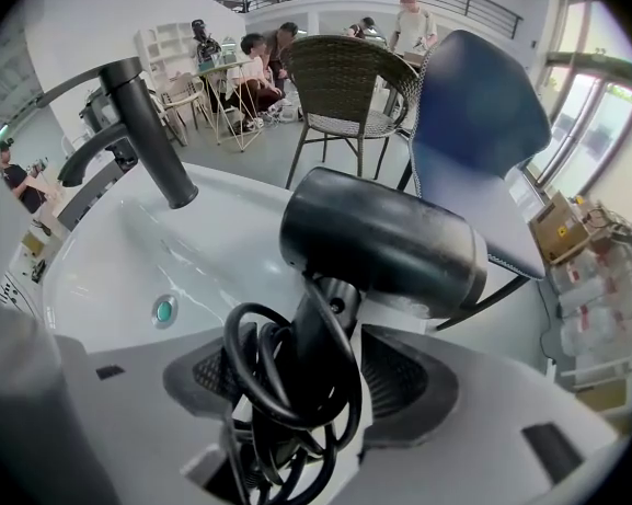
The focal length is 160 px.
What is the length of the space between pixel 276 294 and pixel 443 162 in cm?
51.1

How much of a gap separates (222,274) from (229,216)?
0.210 feet

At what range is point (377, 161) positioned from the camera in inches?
44.32

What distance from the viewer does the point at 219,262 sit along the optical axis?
0.484 feet

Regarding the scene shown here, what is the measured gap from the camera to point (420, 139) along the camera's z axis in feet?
1.28

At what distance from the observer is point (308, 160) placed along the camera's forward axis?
1.09m

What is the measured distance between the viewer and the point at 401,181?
0.50 metres

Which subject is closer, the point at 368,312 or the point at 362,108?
the point at 368,312

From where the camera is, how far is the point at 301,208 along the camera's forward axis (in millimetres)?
88

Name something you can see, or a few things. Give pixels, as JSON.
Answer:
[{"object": "black faucet", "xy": [148, 123]}, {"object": "black hair dryer", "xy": [382, 243]}]

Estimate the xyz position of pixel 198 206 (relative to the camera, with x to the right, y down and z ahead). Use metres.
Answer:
(-0.145, -0.057, 0.174)

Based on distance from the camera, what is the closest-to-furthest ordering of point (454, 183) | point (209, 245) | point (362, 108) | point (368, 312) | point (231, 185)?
1. point (368, 312)
2. point (209, 245)
3. point (231, 185)
4. point (454, 183)
5. point (362, 108)

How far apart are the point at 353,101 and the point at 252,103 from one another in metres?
1.49

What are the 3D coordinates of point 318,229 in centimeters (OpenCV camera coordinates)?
(0.1, -1.2, 8.7)

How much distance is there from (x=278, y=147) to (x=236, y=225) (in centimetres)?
133.4

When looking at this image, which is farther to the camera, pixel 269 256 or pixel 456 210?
pixel 456 210

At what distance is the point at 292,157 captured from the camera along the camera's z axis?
1115 millimetres

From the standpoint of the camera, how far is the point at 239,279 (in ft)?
0.47
